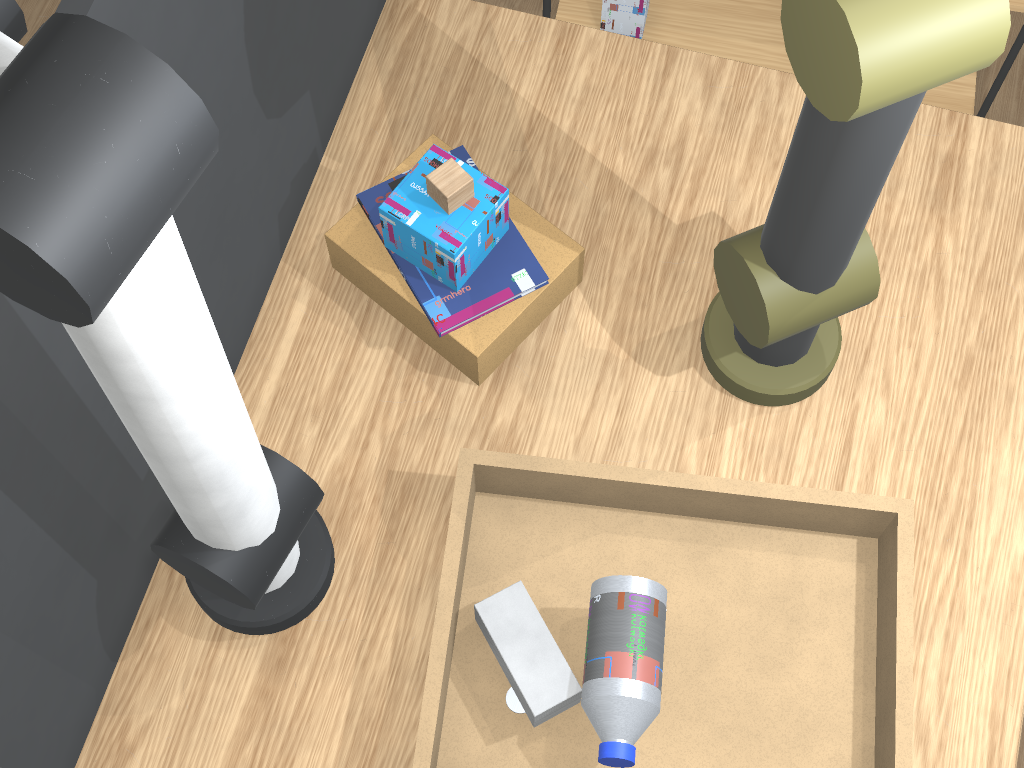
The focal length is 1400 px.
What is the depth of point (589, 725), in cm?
121.2
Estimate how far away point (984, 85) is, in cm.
228.9
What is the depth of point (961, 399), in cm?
134.2
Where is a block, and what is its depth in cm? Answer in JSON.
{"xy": [527, 653], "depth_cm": 118.6}
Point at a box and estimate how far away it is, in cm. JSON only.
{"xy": [440, 231], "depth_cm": 124.9}
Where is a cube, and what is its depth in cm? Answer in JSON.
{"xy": [450, 186], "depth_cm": 123.3}
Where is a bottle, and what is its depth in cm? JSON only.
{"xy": [623, 663], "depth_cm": 114.4}
